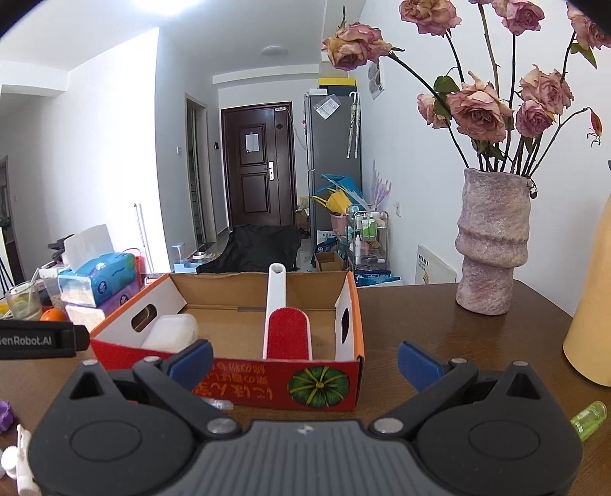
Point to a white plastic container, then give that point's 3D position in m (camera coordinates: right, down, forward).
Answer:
(169,329), at (-0.184, 0.073, 0.347)

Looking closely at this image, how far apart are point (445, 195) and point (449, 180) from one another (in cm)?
7.8

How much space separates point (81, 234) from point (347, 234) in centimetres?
205.1

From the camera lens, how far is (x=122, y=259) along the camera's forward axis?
43.9cm

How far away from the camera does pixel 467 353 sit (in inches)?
13.19

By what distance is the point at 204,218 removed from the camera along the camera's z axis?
371.8 centimetres

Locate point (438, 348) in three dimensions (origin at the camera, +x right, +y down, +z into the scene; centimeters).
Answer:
(18.0, 10.1, 35.2)

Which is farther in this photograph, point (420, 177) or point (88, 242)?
point (420, 177)

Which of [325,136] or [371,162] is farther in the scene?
[325,136]

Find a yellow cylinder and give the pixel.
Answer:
[592, 317]

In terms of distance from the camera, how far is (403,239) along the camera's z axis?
5.449ft

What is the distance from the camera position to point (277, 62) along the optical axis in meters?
3.31

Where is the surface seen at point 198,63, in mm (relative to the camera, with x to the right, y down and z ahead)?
(-1511, -2942, 2919)

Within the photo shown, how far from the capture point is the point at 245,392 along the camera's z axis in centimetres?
26.6

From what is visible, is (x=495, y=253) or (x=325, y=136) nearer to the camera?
(x=495, y=253)

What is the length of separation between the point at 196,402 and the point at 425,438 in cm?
5.4

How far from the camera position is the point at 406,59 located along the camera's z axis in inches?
45.80

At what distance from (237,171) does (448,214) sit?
3993 mm

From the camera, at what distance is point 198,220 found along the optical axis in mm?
3520
